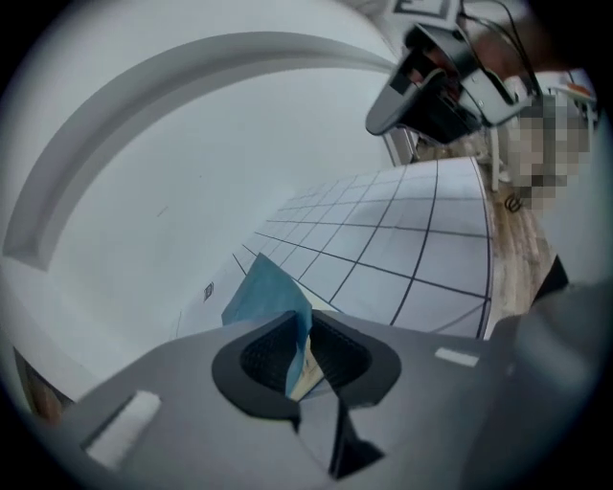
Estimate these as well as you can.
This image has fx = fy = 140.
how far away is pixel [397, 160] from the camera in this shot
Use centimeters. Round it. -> 116 centimeters.
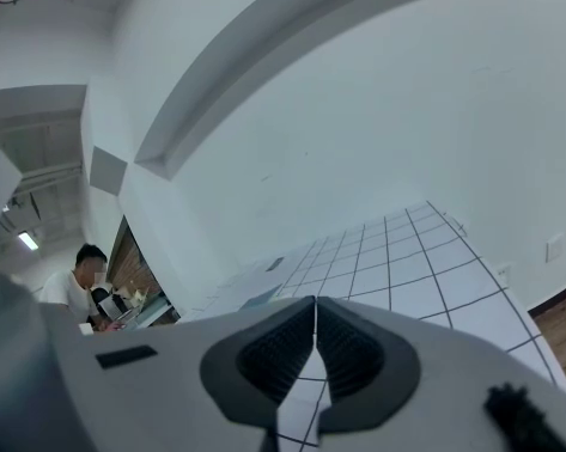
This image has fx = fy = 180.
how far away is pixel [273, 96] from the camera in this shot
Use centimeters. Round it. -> 51 centimeters.
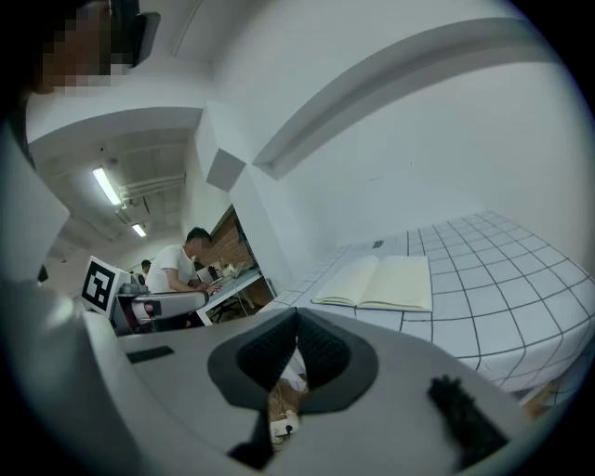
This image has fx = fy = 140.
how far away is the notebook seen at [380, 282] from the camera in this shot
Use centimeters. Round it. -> 31 centimeters.
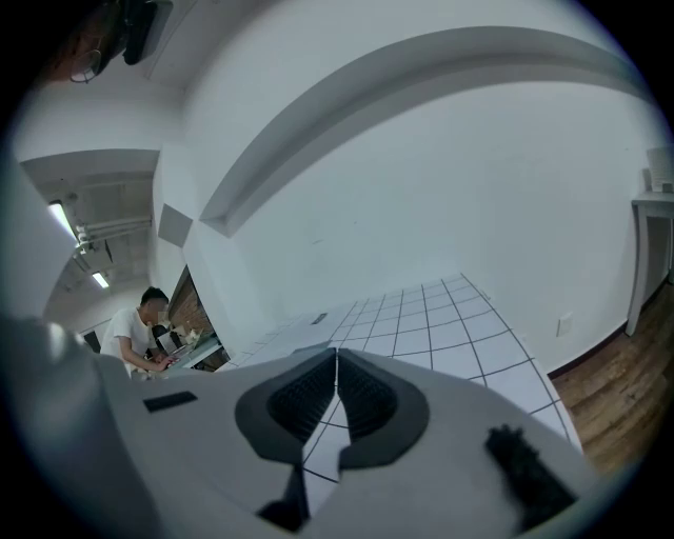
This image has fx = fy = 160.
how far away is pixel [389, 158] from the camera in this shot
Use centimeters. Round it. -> 44 centimeters.
